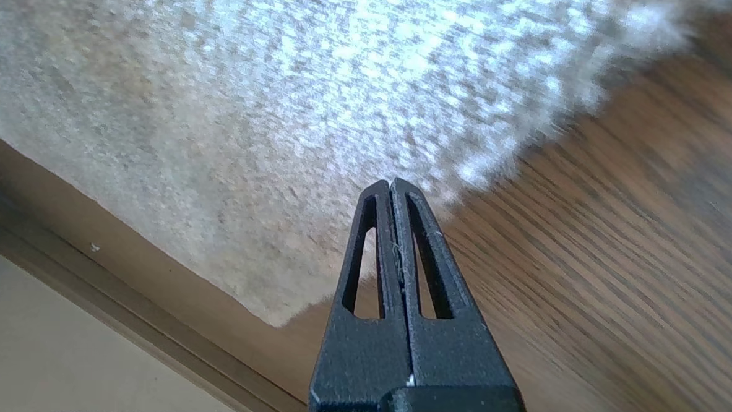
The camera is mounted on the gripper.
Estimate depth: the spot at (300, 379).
567 mm

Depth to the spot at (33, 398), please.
586 mm

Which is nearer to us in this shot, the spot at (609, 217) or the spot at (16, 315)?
The spot at (609, 217)

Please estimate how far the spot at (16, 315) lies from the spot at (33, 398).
134 mm

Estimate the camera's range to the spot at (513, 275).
165 mm

